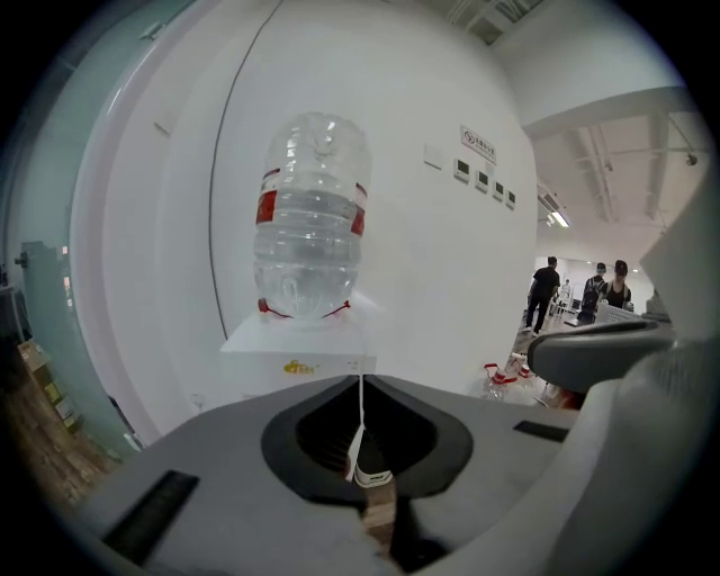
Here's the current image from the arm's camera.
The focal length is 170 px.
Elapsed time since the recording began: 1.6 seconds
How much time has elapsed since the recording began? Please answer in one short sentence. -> The elapsed time is 1.6 seconds.
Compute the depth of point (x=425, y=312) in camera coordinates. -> 691 millimeters
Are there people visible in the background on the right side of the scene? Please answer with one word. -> Yes
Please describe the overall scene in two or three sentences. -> A wide-angle view shows a large clear water bottle resting on a white surface beside a white wall, with part of a grey gripper in the foreground. Several small control panels are mounted on the wall. To the right, the space opens into a bright room where several people are visible in the background.
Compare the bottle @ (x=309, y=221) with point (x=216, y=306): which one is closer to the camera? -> the bottle @ (x=309, y=221)
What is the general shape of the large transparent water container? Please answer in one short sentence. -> It is roughly cylindrical.
